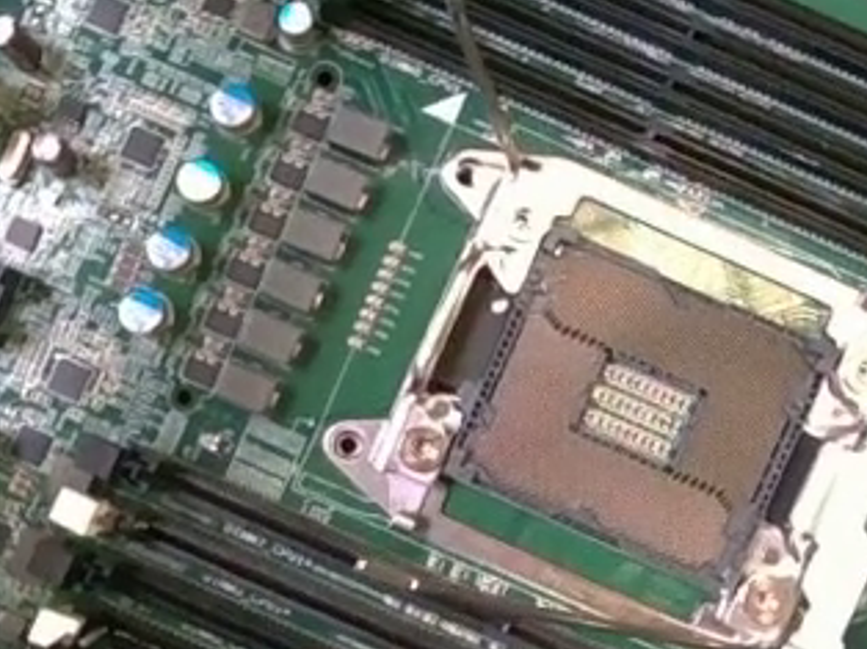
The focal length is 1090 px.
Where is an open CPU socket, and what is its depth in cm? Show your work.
Position in the image: (641, 415)
Edges: (558, 599), (723, 228)
Apparent size = √((723 - 558)² + (599 - 228)²) = 406 px
True size ≈ 7.7 cm
Depth = focal length × true size / apparent size = 1090 × 7.7 / 406 = 20.7 cm
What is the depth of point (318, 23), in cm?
20.4
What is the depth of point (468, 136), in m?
0.207
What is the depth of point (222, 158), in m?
0.208
